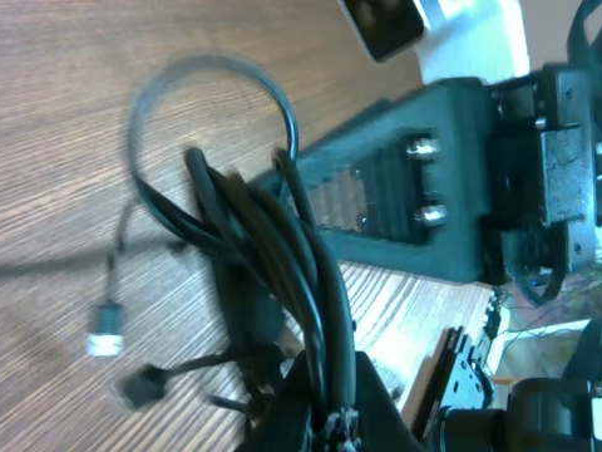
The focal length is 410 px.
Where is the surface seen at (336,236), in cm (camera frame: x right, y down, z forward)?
(1.2, 0.3, 12.7)

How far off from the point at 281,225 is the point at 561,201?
0.087m

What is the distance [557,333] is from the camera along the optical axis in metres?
1.924

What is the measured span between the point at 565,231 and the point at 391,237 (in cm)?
5.3

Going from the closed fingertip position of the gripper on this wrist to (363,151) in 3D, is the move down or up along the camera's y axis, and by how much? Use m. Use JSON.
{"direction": "up", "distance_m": 0.057}

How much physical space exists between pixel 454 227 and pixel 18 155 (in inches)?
10.29

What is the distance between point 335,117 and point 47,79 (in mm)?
300

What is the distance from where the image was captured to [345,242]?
12.8 cm

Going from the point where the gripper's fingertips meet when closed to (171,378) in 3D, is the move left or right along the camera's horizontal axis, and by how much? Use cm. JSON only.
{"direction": "left", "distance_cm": 9.2}

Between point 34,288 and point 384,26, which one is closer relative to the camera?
point 384,26

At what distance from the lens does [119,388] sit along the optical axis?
0.836ft

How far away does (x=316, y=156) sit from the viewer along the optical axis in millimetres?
125

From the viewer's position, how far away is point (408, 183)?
0.129 meters

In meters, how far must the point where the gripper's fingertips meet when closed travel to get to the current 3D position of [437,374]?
0.420

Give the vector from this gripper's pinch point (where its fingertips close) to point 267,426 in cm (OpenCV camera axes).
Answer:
(-1.2, -0.4, -3.4)

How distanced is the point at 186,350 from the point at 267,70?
0.974ft

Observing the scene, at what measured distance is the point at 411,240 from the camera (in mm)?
131

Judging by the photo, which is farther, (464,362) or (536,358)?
(536,358)

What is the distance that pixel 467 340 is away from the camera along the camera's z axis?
1.648 feet

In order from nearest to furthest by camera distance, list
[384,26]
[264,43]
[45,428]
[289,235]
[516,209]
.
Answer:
1. [289,235]
2. [516,209]
3. [384,26]
4. [45,428]
5. [264,43]

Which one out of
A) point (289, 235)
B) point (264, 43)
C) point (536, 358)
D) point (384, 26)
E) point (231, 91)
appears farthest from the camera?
point (536, 358)

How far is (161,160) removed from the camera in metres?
0.322

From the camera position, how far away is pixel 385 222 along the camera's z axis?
0.432ft

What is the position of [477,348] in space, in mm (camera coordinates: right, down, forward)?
(232, 161, 515)

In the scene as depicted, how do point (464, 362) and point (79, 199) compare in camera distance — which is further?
point (464, 362)

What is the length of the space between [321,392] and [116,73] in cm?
32.1

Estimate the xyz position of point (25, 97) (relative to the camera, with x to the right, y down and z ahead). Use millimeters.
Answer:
(-175, -82, 274)
